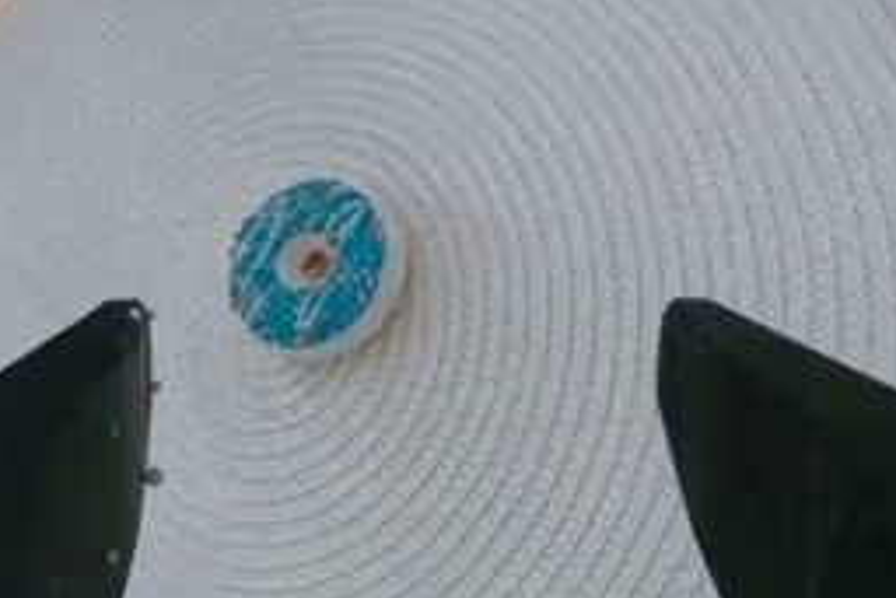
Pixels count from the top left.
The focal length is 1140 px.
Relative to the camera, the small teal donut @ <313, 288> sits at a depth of 295 millimetres.
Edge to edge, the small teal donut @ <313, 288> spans 47 millimetres.
